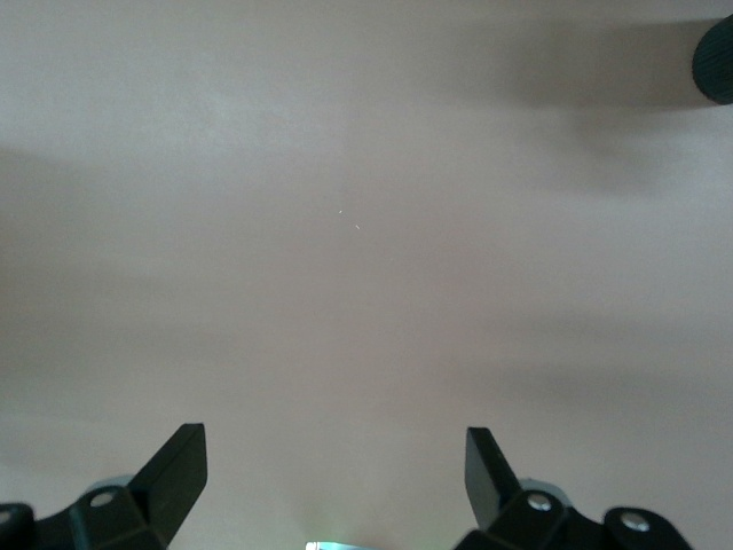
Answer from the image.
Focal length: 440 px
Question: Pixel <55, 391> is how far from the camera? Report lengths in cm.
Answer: 67.8 cm

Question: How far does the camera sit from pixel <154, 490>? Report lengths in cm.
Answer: 11.4 cm

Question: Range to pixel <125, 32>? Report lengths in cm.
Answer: 56.9 cm

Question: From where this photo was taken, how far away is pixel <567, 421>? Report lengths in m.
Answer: 0.614 m

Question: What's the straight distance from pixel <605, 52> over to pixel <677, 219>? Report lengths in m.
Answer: 0.225 m

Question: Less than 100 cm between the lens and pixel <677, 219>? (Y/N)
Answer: Y

